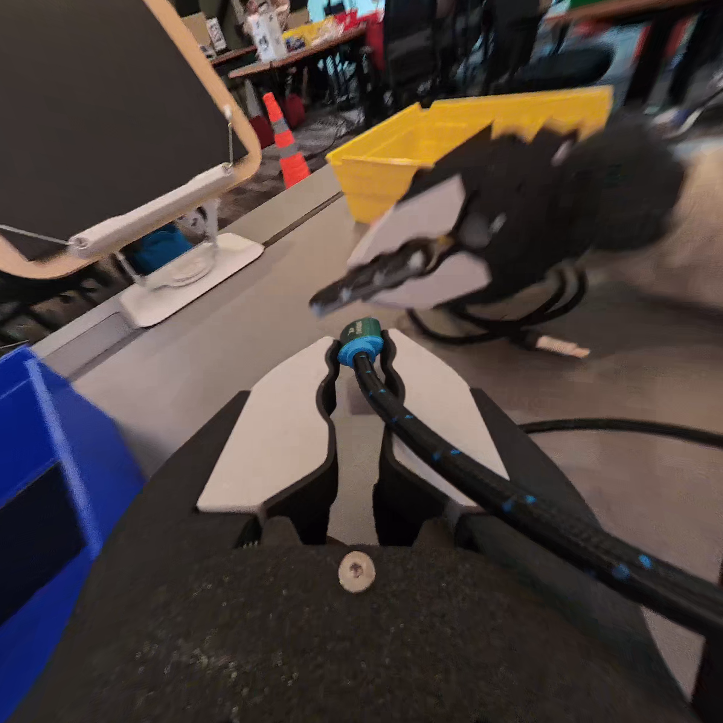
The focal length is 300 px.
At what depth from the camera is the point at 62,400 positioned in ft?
0.798

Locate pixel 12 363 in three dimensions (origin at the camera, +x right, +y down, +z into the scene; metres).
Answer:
(-0.312, 0.002, 0.272)

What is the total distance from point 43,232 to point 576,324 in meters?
0.539

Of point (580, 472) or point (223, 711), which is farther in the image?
point (580, 472)

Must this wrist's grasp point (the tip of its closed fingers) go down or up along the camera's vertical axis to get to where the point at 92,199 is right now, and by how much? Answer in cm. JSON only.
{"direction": "up", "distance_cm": 17.0}

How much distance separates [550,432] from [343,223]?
44.3 cm

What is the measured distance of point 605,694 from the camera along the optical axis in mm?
38

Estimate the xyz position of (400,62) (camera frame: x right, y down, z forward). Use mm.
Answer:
(300, -2276, 2311)

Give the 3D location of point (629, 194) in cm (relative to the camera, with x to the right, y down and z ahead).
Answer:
(12.5, -7.8, 14.2)

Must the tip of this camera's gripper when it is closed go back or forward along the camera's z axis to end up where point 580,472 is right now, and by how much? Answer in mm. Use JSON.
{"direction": "forward", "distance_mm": 57}

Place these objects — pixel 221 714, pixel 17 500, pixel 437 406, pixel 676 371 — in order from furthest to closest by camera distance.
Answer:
pixel 676 371 → pixel 17 500 → pixel 437 406 → pixel 221 714

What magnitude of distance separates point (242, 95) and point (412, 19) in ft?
10.830

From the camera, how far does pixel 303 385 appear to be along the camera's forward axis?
96mm

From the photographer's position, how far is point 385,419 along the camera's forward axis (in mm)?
84

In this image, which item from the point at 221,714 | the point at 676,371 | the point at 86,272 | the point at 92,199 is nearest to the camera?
the point at 221,714

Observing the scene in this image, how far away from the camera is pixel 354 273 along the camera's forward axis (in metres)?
0.213

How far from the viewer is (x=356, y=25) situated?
99.27 inches

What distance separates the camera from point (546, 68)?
1.536 meters

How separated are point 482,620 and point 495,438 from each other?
0.042 m

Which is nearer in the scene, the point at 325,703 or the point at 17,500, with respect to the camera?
the point at 325,703

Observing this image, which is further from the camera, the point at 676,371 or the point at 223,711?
the point at 676,371

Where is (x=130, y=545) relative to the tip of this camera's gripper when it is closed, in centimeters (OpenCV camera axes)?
(-4.1, 4.4, -8.7)

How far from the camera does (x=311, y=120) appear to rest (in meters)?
4.201

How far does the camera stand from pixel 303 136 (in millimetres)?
3739

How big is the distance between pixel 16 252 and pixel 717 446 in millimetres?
615

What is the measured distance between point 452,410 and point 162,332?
0.460 meters

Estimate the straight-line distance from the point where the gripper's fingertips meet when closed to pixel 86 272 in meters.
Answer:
1.682
